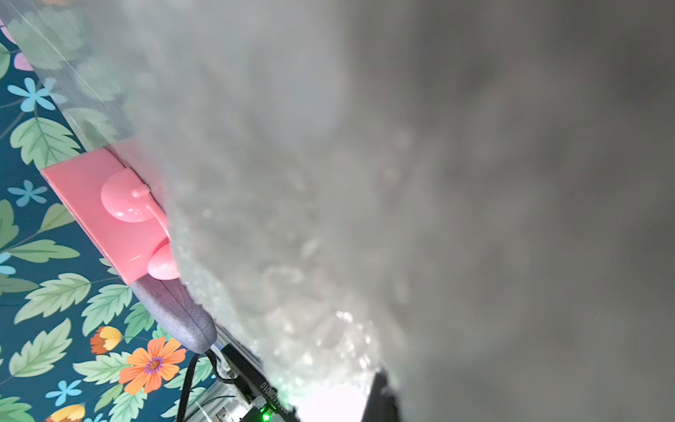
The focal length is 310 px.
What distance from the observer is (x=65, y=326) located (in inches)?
18.22

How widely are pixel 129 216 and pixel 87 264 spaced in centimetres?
27.3

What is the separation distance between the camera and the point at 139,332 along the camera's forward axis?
523mm

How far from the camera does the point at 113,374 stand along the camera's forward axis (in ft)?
1.699

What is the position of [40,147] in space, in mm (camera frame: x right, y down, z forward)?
(-335, -68, 399)

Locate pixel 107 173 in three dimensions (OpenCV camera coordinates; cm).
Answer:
(-17.6, -2.7, 26.6)

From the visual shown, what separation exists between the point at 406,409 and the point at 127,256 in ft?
0.869

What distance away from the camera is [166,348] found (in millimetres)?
558

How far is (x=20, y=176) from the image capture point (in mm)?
397

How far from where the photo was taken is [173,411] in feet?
1.971

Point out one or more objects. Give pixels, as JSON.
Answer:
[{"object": "bubble wrap", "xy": [312, 223]}]

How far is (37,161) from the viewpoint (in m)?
0.402

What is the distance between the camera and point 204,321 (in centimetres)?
31.0

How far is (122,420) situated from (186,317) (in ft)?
1.277
